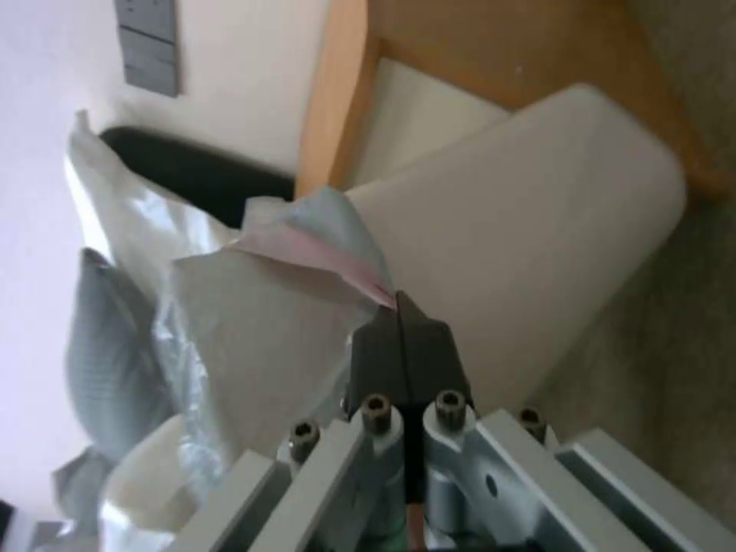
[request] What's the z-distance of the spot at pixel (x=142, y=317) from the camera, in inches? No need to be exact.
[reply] Maybe 26 in.
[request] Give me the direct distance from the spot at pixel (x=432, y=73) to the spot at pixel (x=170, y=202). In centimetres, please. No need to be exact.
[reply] Somewhere around 57 cm.
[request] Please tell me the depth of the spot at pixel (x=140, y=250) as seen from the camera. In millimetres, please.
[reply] The spot at pixel (x=140, y=250) sits about 687 mm away.
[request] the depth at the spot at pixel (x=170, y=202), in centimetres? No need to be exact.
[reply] 69 cm from the camera.
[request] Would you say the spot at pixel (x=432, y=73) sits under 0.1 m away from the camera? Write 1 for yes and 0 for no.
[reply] 0
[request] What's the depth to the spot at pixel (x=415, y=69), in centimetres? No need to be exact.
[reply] Around 31 cm.
